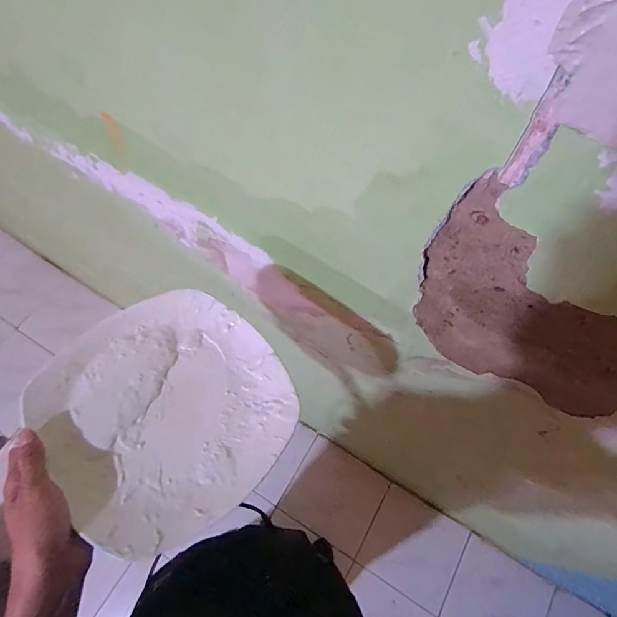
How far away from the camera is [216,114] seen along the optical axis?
0.535 metres

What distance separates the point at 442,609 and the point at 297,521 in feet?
1.709

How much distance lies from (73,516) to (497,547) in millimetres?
1451

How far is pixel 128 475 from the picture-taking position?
1.259 ft

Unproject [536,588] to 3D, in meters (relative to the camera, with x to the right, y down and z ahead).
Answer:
(0.732, 0.900, 1.322)

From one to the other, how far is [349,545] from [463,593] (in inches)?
15.32

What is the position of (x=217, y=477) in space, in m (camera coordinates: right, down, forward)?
(-0.086, 0.159, 0.387)

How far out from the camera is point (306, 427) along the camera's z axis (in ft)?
4.904

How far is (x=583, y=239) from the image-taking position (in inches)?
12.96

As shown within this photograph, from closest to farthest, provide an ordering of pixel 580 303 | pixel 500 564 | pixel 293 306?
pixel 580 303
pixel 293 306
pixel 500 564

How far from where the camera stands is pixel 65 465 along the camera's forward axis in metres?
0.376

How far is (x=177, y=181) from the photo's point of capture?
63.2 centimetres

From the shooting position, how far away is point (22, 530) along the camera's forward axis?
1.076 feet

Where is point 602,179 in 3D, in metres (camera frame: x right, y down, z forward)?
(0.201, -0.088, 0.281)

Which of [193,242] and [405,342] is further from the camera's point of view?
[193,242]

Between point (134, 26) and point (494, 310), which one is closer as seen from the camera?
point (494, 310)

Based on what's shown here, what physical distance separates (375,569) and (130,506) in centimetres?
122.7

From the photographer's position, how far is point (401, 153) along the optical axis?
35.8cm

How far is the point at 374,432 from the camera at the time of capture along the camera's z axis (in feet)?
4.740

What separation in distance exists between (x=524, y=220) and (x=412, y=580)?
1372mm

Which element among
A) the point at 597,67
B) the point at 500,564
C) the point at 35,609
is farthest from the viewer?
the point at 500,564

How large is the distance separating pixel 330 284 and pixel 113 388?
0.315 metres

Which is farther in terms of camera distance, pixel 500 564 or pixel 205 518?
pixel 500 564
